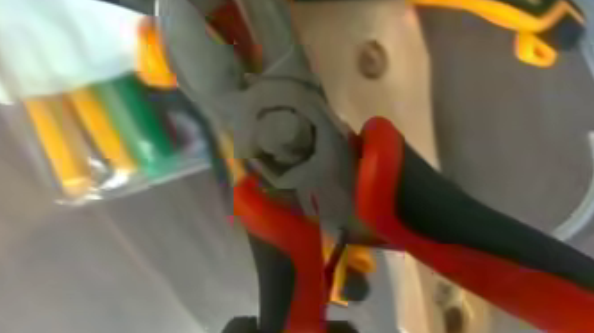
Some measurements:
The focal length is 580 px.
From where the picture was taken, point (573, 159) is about 19.8 cm away.
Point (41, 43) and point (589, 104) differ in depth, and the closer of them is point (41, 43).
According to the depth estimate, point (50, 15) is 14.5 cm from the camera.
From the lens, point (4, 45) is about 15.1 cm away.
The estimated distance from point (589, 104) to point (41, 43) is 17.0 cm.
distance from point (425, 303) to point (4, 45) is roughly 14.3 cm
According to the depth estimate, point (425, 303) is 18.2 cm from the camera.
